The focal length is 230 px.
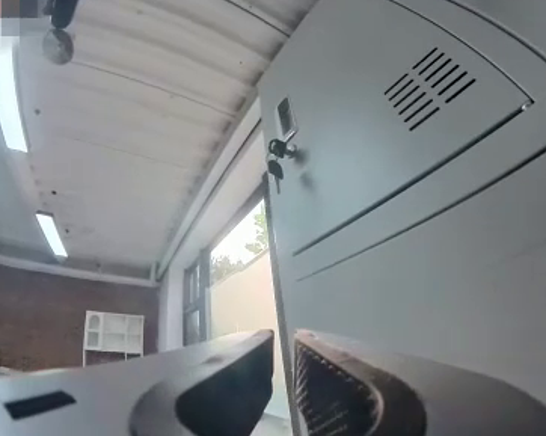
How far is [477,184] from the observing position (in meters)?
0.12

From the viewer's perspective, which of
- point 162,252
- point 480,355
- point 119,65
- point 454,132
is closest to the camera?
point 480,355

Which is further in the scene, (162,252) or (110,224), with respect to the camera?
(162,252)

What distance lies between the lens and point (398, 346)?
139 mm

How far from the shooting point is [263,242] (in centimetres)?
184.6

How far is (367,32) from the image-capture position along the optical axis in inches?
8.86

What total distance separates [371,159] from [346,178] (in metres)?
0.03

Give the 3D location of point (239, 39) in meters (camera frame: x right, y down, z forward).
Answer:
(-0.224, -1.113, 1.220)

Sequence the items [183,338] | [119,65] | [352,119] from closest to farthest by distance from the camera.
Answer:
[352,119] → [119,65] → [183,338]

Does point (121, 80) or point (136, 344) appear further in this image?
point (136, 344)

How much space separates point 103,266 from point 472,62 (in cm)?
489.2

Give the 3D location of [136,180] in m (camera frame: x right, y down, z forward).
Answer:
(-1.405, -0.391, 2.158)

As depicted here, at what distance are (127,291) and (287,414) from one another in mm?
3684

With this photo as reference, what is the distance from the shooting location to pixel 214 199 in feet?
6.96

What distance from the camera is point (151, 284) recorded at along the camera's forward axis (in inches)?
155.77

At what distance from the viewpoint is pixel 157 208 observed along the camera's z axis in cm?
262.3

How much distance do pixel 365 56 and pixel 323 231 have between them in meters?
0.21

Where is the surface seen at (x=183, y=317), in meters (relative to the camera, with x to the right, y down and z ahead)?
(-1.408, 1.537, 3.259)

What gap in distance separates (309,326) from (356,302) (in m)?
0.07

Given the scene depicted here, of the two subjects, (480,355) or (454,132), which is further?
(454,132)

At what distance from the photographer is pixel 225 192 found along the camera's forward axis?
204.0 cm

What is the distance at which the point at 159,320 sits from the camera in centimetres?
361.8

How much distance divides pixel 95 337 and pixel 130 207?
8.075 feet
